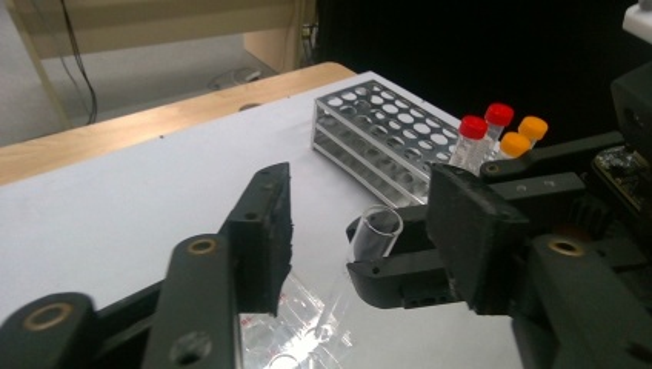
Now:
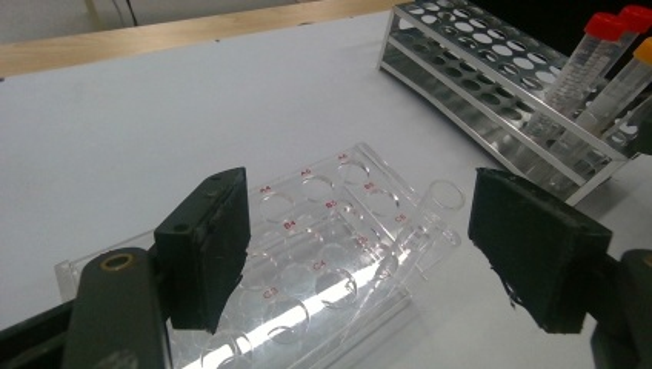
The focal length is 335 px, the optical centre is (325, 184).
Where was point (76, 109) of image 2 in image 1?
[20, 228]
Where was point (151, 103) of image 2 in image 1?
[96, 211]
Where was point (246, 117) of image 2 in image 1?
[188, 215]
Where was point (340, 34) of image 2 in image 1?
[278, 116]
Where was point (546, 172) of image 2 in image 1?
hidden
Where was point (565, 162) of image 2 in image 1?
hidden
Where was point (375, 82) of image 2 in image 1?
[310, 162]
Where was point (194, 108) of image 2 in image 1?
[138, 211]
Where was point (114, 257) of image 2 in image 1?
on the gripper
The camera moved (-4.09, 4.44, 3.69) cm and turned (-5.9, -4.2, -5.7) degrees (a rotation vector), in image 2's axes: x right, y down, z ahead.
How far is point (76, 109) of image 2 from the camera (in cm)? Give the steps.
Same point in image 1: (20, 228)
Lens distortion: small
Corrected for the turn = (20, 228) rotated by (5.9, 4.2, 5.7) degrees = (62, 164)
Shift in y = 164 - 109 = 55 px
Pixels from centre = 164 - 184 = -20 px
Depth = (focal length · move down - pixels from centre · move ahead) / shift = (335 · 4.44 - (-20) · 3.69) / 55 = (1487.4 - (-73.8)) / 55 = 1561.2 / 55 = 28.4 cm
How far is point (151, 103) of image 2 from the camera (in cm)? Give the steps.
Same point in image 1: (96, 211)
Lens distortion: small
Corrected for the turn = (96, 211) rotated by (5.9, 4.2, 5.7) degrees = (130, 155)
Shift in y = 155 - 103 = 52 px
Pixels from centre = 155 - 184 = -29 px
Depth = (focal length · move down - pixels from centre · move ahead) / shift = (335 · 4.44 - (-29) · 3.69) / 52 = (1487.4 - (-107.01)) / 52 = 1594.41 / 52 = 30.7 cm
